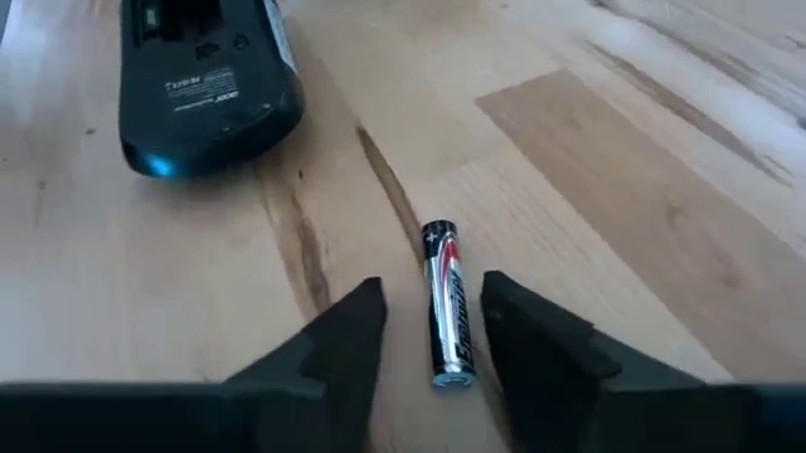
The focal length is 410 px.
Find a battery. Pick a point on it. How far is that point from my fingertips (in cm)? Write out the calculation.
Where the fingertips would meet: pixel (441, 297), depth ≈ 10.9 cm
Battery: pixel (448, 303), depth ≈ 9.7 cm
Ahead = object depth - fingertip depth = 9.7 - 10.9 = -1.2 cm
Right of the fingertips ≈ 0.1 cm
Down from the fingertips ≈ -0.1 cm
Straight-line distance = √(ahead² + right² + down²) = √((-1.2)² + 0.1² + (-0.1)²) = 1.2 cm
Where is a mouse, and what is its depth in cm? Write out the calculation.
Location: (200, 76)
Edges: (120, 89), (301, 89)
Size in pixels = 301 - 120 = 181 px
Physical size ≈ 6.0 cm
Distance = focal length × physical size / size in pixels = 410 × 6.0 / 181 = 13.6 cm
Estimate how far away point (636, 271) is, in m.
0.103
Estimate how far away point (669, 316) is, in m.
0.096
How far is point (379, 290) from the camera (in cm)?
9.4
